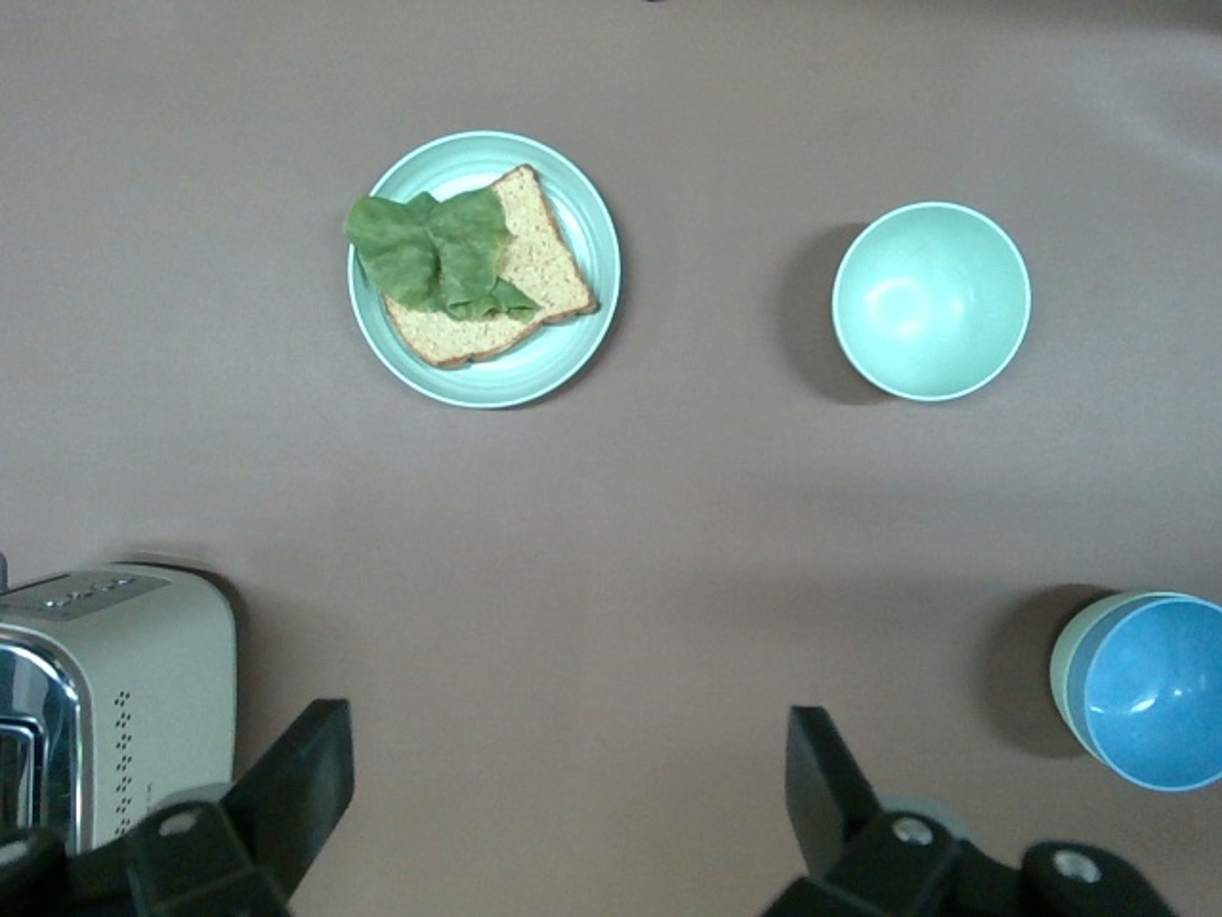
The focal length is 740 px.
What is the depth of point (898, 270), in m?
0.544
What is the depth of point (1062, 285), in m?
0.555
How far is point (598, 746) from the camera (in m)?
0.582
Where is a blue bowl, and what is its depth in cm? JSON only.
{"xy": [1158, 692], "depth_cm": 55.1}
